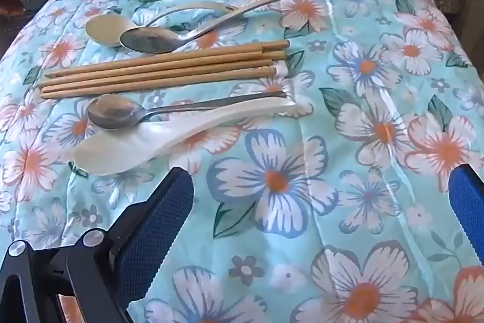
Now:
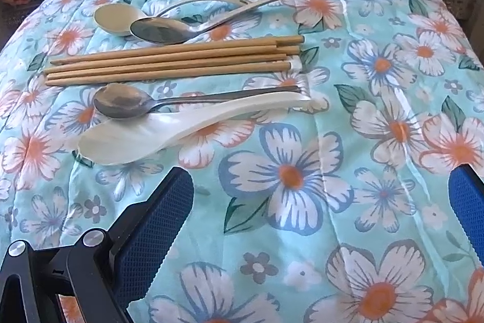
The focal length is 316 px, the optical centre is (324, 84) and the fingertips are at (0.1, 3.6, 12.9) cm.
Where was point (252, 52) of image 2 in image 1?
[239, 58]
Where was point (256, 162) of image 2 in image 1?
[243, 168]
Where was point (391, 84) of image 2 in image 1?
[376, 85]
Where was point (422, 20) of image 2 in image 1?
[409, 19]
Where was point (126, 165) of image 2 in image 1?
[120, 175]
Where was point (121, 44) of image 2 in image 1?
[112, 55]
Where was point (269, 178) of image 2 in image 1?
[256, 183]
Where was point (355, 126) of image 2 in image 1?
[339, 129]
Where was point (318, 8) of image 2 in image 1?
[304, 12]
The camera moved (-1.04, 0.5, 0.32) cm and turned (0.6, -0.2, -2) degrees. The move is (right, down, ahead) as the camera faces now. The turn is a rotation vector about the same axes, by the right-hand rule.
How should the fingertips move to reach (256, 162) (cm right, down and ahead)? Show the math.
In image 1: (243, 168)
Lens distortion: too large to triangulate
Depth ≈ 17.8 cm
Right of the camera ≈ -3.9 cm
Down from the camera ≈ 4.6 cm
Offset = (right, down, depth) − fingertips = (-3.9, 4.6, 17.8) − (0.1, 3.6, 12.9) = (-4.0, 1.0, 4.9) cm
Between the fingers? no
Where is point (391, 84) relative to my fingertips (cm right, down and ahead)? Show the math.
In image 1: (376, 85)
Lens distortion: small
With the camera's turn undone = (376, 85) rotated by (-0.6, 0.2, 2) degrees = (377, 90)
Parallax in x = 377 − 391 = -14 px
Pixels from centre = 377 − 324 = 53 px
Depth = (focal length × move right − pixels from centre × move ahead) ÷ parallax = (316 × (-1.04) − 53 × 0.32) ÷ (-14) = (-328.64 − 16.96) ÷ (-14) = -345.6 ÷ (-14) = 24.7 cm
Right of the camera = (x − centre x) × depth ÷ focal length = (391 − 324) × 24.7 ÷ 316 = 5.2 cm
Down from the camera = (y − centre y) × depth ÷ focal length = (84 − 84) × 24.7 ÷ 316 = 0.0 cm
Offset = (right, down, depth) − fingertips = (5.2, 0.0, 24.7) − (0.1, 3.6, 12.9) = (5.1, -3.6, 11.8) cm
Between the fingers? no
